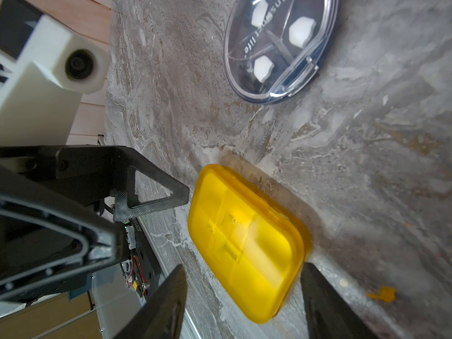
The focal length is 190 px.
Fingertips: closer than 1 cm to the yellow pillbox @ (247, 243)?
No.

